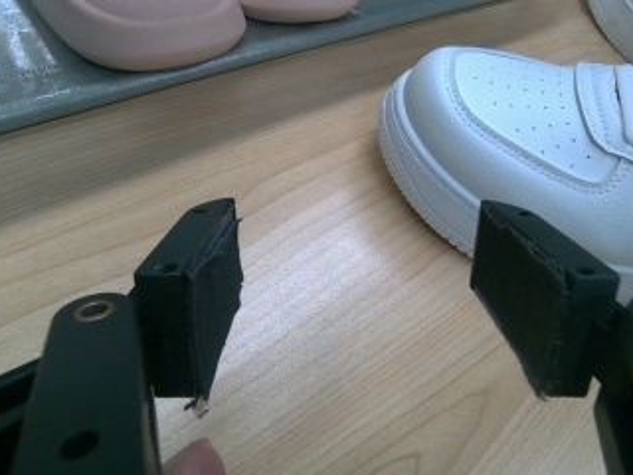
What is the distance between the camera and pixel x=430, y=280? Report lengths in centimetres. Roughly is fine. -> 19 centimetres
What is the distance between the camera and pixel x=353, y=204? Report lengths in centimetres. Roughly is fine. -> 20 centimetres
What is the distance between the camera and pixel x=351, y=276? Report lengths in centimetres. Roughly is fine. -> 18 centimetres
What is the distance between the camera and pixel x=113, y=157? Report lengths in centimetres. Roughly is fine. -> 19 centimetres
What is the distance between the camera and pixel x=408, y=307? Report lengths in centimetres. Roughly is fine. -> 18 centimetres
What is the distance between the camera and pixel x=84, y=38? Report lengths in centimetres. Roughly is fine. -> 19 centimetres
